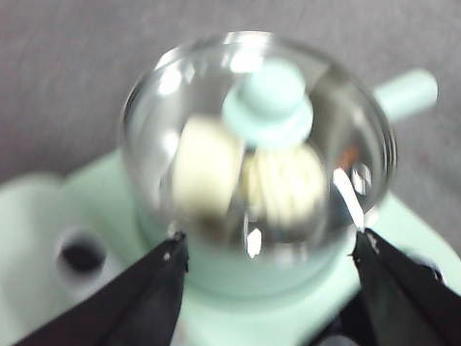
Question: In the photo, does the smooth cream-white oblong bun at column 209, row 153 appear to the left of the hand? (Y/N)
Answer: Y

Question: Tell me how much farther the gripper must advance to line up with the smooth cream-white oblong bun at column 209, row 153. Report lengths in meters. Just the number.
Answer: 0.131

